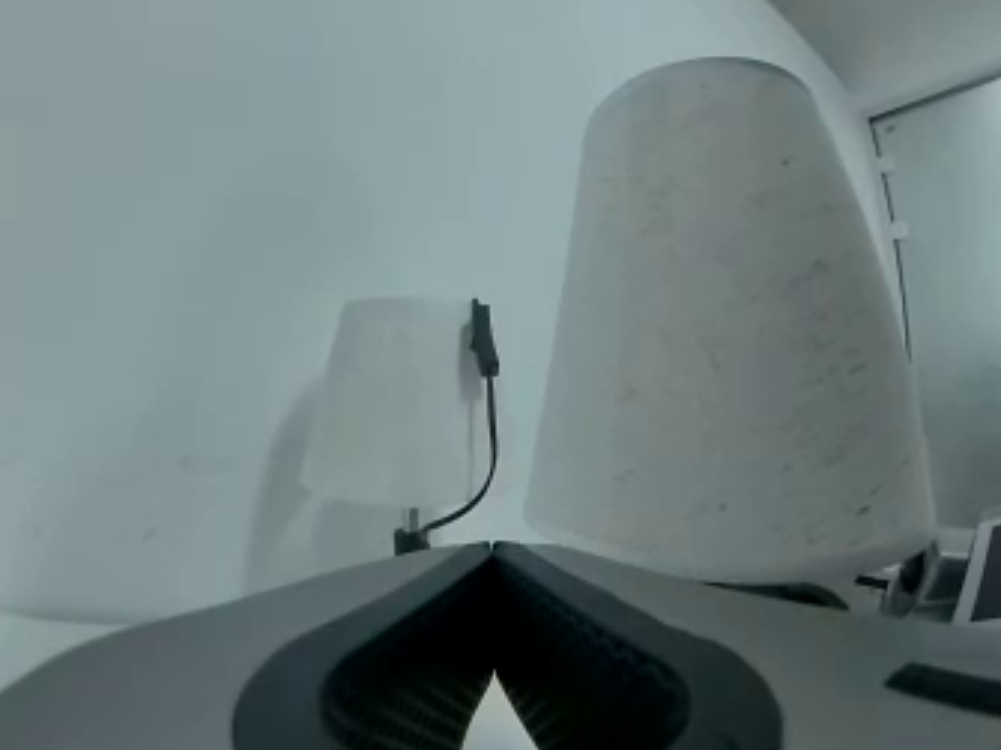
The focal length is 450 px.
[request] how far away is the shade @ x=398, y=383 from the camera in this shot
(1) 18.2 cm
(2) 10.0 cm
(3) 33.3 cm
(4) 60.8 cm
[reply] (3) 33.3 cm
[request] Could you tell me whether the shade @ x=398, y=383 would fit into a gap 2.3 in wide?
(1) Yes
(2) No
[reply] (2) No
